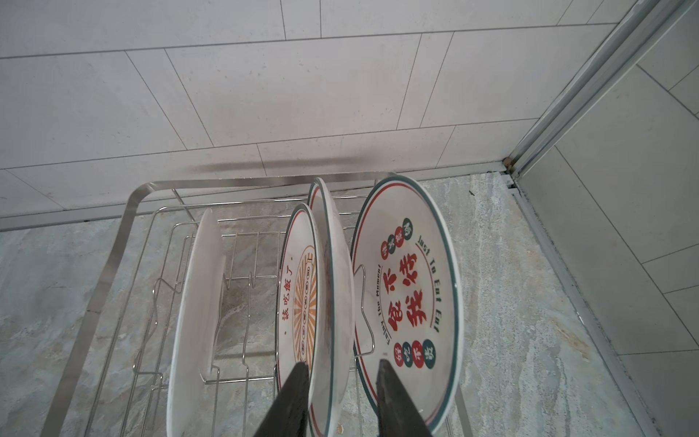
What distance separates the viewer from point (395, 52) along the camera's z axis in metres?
0.282

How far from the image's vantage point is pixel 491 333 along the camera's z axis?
1.047ft

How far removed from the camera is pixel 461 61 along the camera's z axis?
0.991ft

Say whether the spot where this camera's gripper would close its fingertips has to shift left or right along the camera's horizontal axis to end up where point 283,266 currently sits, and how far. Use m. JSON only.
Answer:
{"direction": "left", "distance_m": 0.067}

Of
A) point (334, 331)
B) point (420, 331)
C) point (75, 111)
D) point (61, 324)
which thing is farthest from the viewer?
point (61, 324)

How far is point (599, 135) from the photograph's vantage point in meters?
0.346

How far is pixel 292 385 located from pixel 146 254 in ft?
1.255

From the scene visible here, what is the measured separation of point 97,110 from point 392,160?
403mm

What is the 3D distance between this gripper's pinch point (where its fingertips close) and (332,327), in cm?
3.9

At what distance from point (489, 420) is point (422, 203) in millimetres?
266

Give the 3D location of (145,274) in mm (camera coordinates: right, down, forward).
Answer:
(-268, 50, 344)

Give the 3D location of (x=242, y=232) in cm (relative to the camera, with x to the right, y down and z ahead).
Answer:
(-14.2, -0.5, 37.2)

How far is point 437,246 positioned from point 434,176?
0.319 metres

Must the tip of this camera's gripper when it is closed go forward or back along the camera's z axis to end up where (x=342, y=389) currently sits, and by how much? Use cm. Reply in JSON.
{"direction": "forward", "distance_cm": 3.9}

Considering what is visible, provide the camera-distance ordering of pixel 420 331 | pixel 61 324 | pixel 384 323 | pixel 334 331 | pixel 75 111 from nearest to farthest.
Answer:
pixel 334 331
pixel 420 331
pixel 384 323
pixel 75 111
pixel 61 324

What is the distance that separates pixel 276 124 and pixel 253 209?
0.127 meters

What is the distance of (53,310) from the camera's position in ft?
1.053

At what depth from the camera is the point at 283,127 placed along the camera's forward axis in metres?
0.345

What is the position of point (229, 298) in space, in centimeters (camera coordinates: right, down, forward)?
(-14.2, 7.9, 32.9)

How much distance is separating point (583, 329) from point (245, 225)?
0.488 metres

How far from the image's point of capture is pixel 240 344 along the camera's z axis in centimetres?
30.5

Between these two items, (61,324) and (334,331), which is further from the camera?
(61,324)

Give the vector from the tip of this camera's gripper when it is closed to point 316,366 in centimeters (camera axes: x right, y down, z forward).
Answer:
(-1.1, 2.2, 5.1)

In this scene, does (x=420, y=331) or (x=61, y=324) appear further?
(x=61, y=324)

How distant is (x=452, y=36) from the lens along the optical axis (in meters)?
0.278

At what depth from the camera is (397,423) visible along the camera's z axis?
0.064 metres

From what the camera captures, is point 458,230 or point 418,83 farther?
point 458,230
